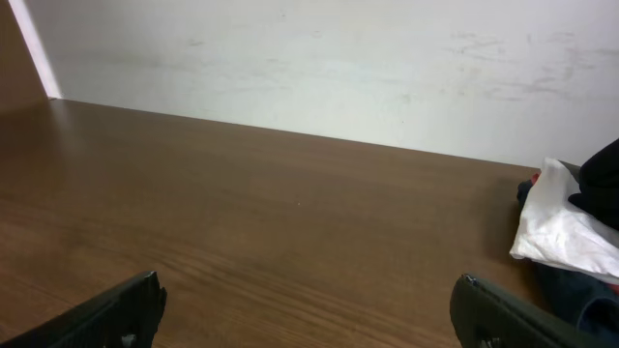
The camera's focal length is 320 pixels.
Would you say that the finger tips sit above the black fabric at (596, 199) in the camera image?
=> No.
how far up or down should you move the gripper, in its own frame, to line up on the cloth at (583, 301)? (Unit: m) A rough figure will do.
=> You'd move 0.13m down.
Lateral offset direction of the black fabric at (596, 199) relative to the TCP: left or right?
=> Right, I think.
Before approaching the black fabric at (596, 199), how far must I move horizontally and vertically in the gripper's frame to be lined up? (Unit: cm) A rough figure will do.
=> Go 26cm right and 7cm down.
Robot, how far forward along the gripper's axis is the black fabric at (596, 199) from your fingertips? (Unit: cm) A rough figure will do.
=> I'd say 18cm.
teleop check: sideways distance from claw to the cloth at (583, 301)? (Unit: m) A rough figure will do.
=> 0.22m right or so.
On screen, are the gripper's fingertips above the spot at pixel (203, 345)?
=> Yes.
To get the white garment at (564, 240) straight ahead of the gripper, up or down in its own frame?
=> The gripper should go down.
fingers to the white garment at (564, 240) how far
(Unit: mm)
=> Approximately 305mm.
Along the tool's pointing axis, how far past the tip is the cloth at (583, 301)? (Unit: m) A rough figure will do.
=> 0.11m ahead.
